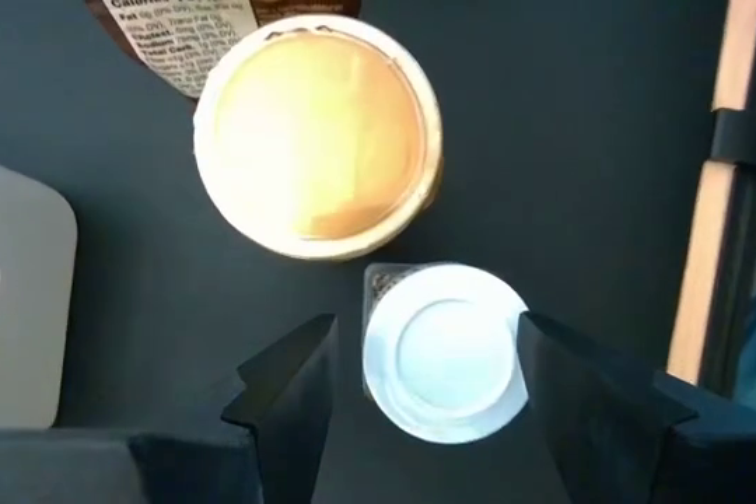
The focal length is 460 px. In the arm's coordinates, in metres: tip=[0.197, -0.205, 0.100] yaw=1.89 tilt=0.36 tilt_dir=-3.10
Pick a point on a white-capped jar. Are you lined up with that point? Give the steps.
White-capped jar: at (445, 352)
Where the gripper would land: (421, 334)
Error right in the image: about 0.006 m
Error up in the image: about -0.005 m
Image right, in the arm's axes = (cos(yaw), sin(yaw)) = (cos(1.89), sin(1.89)) = (-0.314, 0.949)
Image up, in the arm's axes = (-sin(yaw), cos(yaw)) = (-0.949, -0.314)
Move = error right * image right + error up * image up = 0.006 * (-0.314, 0.949) + (-0.005) * (-0.949, -0.314) = (0.003, 0.007) m
New position = tip + move = (0.197, -0.205) + (0.003, 0.007) = (0.200, -0.198) m
Length of the move = sqrt(0.003^2 + 0.007^2) = 0.008 m
Lined up (within 0.02 m)? 0.008 < 0.02, so yes
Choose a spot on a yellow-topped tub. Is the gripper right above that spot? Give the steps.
Yellow-topped tub: at (318, 133)
Where the gripper would land: (421, 334)
Error right in the image: about -0.025 m
Error up in the image: about 0.048 m
Image right, in the arm's axes = (cos(yaw), sin(yaw)) = (cos(1.89), sin(1.89)) = (-0.314, 0.949)
Image up, in the arm's axes = (-sin(yaw), cos(yaw)) = (-0.949, -0.314)
Move = error right * image right + error up * image up = -0.025 * (-0.314, 0.949) + 0.048 * (-0.949, -0.314) = (-0.038, -0.039) m
New position = tip + move = (0.197, -0.205) + (-0.038, -0.039) = (0.159, -0.244) m
Length of the move = sqrt((-0.038)^2 + (-0.039)^2) = 0.054 m
Lined up (within 0.02 m)? 0.054 >= 0.02, so no
